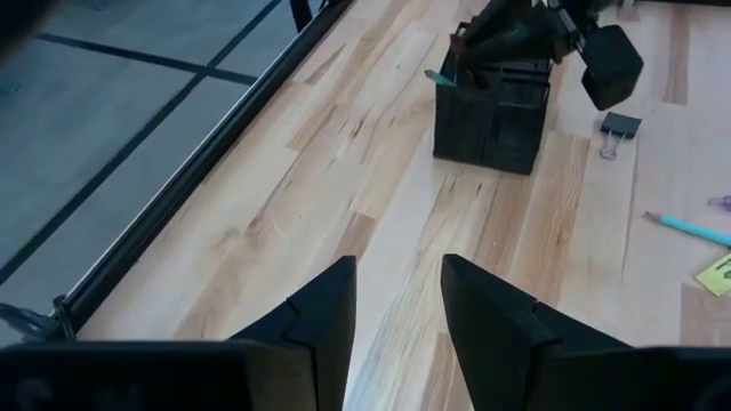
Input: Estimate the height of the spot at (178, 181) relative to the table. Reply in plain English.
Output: It's 1.6 centimeters up.
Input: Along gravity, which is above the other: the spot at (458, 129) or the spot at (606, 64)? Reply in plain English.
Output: It's the spot at (606, 64).
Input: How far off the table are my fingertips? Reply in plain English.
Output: I'd estimate 21.9 centimeters.
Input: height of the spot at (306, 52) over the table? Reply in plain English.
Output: It's 0.0 centimeters up.
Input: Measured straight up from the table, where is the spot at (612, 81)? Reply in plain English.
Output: Its height is 14.6 centimeters.
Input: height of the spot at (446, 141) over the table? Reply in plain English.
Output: Its height is 2.8 centimeters.
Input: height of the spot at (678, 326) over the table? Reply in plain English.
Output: Its height is 0.0 centimeters.
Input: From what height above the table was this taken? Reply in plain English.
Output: It's 32.1 centimeters up.
